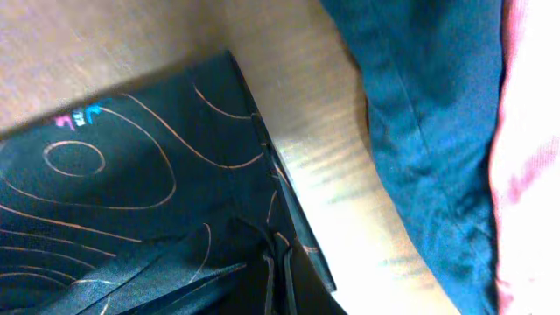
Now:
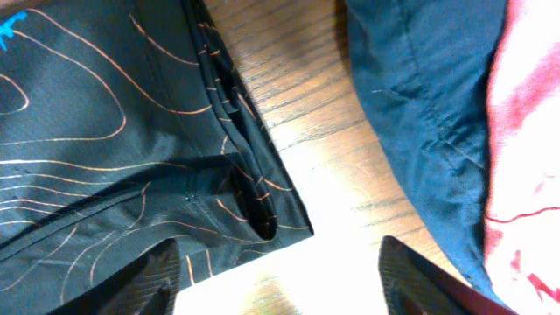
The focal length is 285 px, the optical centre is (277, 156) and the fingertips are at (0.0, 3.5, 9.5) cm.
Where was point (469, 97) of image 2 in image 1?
[473, 173]
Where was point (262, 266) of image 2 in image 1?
out of view
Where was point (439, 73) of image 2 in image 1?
[447, 154]
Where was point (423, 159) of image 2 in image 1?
[435, 225]
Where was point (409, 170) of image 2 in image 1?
[424, 234]
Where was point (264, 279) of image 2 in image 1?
out of view
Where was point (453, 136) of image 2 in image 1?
[461, 205]
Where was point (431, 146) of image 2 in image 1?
[442, 213]
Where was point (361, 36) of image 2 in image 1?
[381, 126]
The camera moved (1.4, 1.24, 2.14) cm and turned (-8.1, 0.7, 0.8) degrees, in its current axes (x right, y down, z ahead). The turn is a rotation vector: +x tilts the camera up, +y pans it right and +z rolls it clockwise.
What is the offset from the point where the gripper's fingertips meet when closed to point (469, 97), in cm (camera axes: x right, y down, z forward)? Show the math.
Same point in image 1: (473, 173)
Lens distortion: small
Without the rotation = (473, 173) rotated by (8.1, -0.7, -0.8) degrees = (468, 130)
Shift in y = 130 - 97 = 33 px
Pixels from centre = 130 - 156 = -26 px
Depth = (focal length · move down - pixels from centre · move ahead) / shift = (285 · 1.24 - (-26) · 2.14) / 33 = (353.4 - (-55.64)) / 33 = 409.04 / 33 = 12.4 cm
Right of the camera = (x - centre x) · depth / focal length = (469 - 277) · 12.4 / 285 = 8.4 cm
Down from the camera = (y - centre y) · depth / focal length = (97 - 156) · 12.4 / 285 = -2.6 cm
From the fingertips = (right, down, depth) - fingertips = (8.4, -2.6, 12.4) - (0.0, 3.5, 9.5) = (8.4, -6.1, 2.9) cm
If I closed now, would that point be between the fingertips? no
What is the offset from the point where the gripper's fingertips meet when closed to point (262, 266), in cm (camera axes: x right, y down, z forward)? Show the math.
Same point in image 1: out of view, so can't triangulate
Depth ≈ 18.5 cm
Right of the camera = (x - centre x) · depth / focal length = (262 - 277) · 18.5 / 285 = -1.0 cm
Down from the camera = (y - centre y) · depth / focal length = (266 - 156) · 18.5 / 285 = 7.1 cm
From the fingertips = (right, down, depth) - fingertips = (-1.0, 7.1, 18.5) - (0.0, 3.5, 9.5) = (-1.0, 3.6, 9.0) cm
If I closed now, would that point be between the fingertips? no
